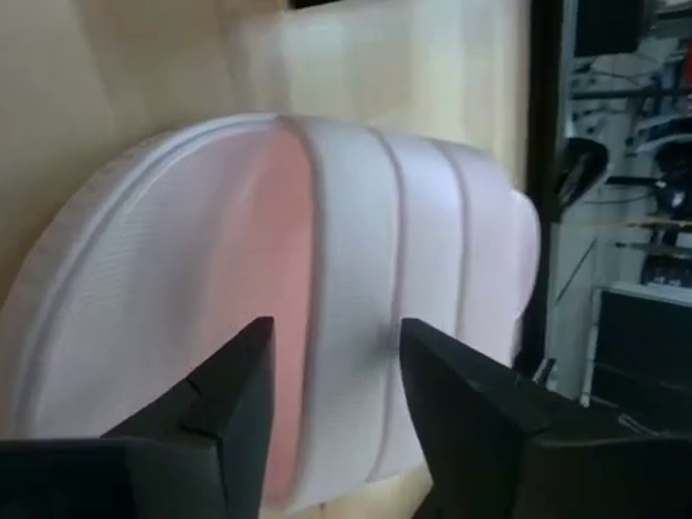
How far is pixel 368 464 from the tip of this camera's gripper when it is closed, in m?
0.032

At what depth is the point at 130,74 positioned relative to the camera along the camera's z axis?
0.103 m

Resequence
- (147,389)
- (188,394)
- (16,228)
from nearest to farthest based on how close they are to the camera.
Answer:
(188,394)
(16,228)
(147,389)

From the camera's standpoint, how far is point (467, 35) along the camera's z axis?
232 millimetres

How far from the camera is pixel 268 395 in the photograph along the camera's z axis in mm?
86

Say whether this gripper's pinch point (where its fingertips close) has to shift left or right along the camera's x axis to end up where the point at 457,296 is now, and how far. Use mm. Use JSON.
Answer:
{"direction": "right", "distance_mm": 28}

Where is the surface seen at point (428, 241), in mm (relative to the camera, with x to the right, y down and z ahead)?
(20, -4, 116)

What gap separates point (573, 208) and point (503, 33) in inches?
5.24

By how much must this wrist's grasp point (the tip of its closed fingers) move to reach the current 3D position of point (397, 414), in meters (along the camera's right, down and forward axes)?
(0.011, 0.019, 0.006)

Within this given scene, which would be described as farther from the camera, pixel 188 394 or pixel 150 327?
pixel 150 327

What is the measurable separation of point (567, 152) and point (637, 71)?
3.032 meters

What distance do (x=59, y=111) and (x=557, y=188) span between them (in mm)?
309

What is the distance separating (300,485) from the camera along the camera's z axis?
0.102 meters

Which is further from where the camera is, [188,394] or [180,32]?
[180,32]

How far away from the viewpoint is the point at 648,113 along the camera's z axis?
2885 millimetres

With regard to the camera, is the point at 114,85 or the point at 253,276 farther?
the point at 253,276

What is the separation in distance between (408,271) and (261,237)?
3.8 centimetres

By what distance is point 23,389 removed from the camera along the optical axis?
82mm

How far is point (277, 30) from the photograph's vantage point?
5.37 inches

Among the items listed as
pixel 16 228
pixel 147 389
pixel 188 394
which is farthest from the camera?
pixel 147 389

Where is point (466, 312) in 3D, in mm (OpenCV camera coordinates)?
(32, 14, 130)

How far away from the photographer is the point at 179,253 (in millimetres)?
109

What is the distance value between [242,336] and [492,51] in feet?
0.754

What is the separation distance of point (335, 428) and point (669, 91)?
330.1 cm

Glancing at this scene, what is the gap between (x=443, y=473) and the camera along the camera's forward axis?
8.7 cm

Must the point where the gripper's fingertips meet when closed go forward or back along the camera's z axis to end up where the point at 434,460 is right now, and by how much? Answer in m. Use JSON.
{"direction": "back", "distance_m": 0.019}

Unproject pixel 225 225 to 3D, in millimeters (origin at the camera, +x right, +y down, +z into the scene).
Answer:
(-30, -9, 117)
